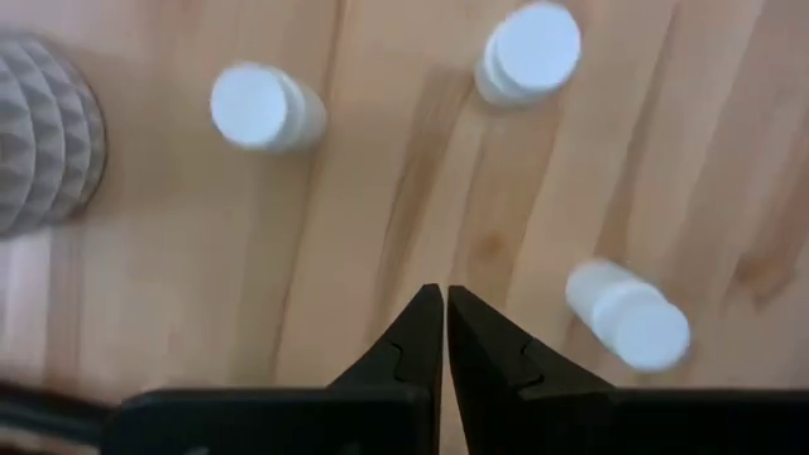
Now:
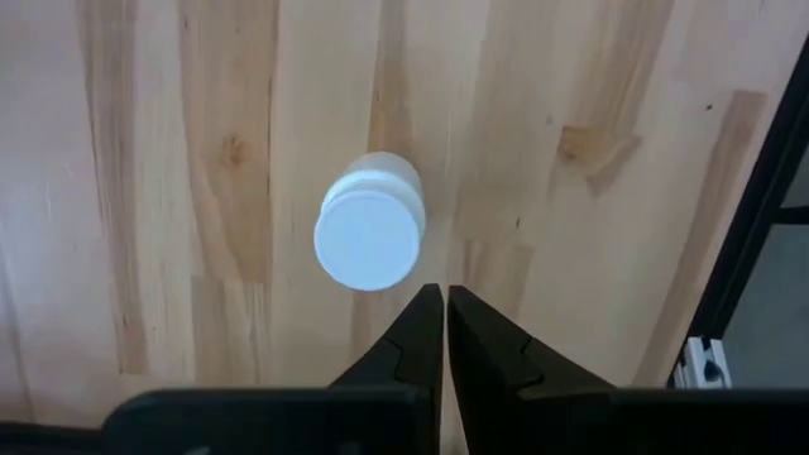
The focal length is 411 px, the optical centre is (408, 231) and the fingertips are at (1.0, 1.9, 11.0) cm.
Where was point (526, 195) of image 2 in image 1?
[702, 303]
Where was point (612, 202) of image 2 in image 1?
[772, 318]
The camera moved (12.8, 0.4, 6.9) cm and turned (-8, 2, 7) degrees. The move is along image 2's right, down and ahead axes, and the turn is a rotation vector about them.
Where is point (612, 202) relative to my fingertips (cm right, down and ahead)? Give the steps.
In image 1: (772, 318)
Lens distortion: small
Corrected for the turn = (772, 318) rotated by (8, -2, -7) degrees = (747, 216)
Shift in x = 747 - 612 = 135 px
Pixels from centre = 747 - 408 = 339 px
Depth = (focal length · move right - pixels from centre · move ahead) / shift = (411 · 12.8 - 339 · 6.9) / 135 = (5260.8 - 2339.1) / 135 = 2921.7 / 135 = 21.6 cm
Right of the camera = (x - centre x) · depth / focal length = (612 - 408) · 21.6 / 411 = 10.7 cm
Down from the camera = (y - centre y) · depth / focal length = (202 - 231) · 21.6 / 411 = -1.5 cm
Offset = (right, down, depth) - fingertips = (10.7, -1.5, 21.6) - (1.0, 1.9, 11.0) = (9.7, -3.4, 10.6) cm
Is that point where the fingertips would close? no
